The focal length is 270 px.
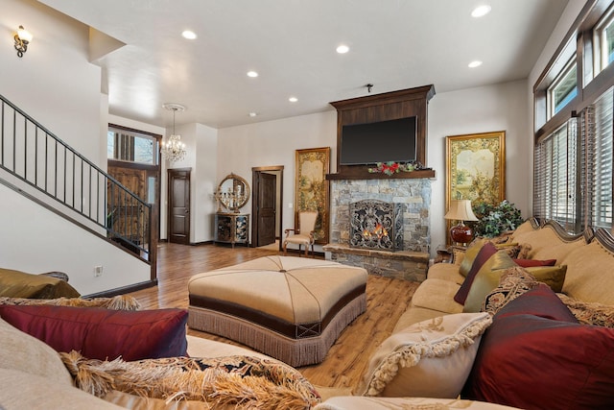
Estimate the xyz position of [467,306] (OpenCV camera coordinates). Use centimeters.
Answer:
(97, 61, 165)

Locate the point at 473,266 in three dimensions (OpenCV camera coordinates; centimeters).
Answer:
(128, 47, 211)

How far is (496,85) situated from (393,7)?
9.14ft

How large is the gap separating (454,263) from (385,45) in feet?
9.30

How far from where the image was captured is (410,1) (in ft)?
8.87

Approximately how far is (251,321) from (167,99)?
16.6 ft

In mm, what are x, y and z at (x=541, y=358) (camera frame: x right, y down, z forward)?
(538, 352, 629)

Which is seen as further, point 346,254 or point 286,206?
point 286,206

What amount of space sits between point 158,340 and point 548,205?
4.17 metres

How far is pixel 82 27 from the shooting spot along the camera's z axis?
398 cm

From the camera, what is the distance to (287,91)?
501cm

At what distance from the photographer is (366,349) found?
2.25 m

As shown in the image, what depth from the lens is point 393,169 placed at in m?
4.77

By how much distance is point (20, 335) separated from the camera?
0.59 meters

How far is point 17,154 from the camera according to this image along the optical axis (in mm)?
3514

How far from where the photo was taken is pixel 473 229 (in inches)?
176

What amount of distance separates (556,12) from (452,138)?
2.06 m

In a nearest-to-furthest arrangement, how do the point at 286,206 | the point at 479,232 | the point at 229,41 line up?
the point at 229,41 < the point at 479,232 < the point at 286,206

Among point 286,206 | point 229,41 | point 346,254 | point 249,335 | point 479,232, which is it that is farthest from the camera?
point 286,206

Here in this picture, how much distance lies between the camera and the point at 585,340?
58cm

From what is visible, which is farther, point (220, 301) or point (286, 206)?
point (286, 206)

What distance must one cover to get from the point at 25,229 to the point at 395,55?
185 inches

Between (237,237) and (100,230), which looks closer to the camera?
(100,230)
